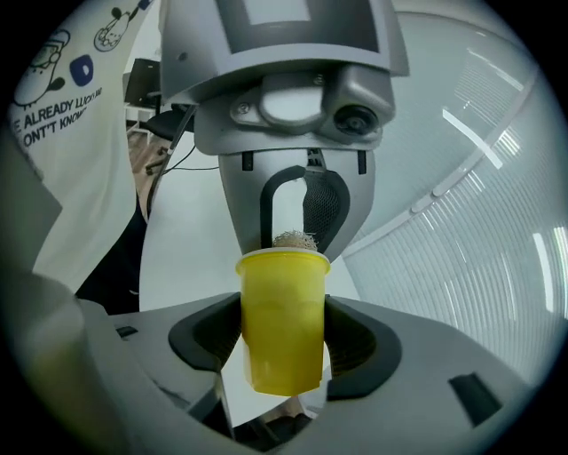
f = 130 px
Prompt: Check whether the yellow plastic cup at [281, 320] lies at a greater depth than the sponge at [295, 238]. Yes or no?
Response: No.

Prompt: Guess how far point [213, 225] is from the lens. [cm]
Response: 27 cm.

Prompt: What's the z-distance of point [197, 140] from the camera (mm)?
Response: 66 mm.

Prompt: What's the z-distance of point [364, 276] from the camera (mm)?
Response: 485 mm.

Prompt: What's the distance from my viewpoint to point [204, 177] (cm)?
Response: 32 cm.

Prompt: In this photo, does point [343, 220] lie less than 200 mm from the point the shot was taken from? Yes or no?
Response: Yes.

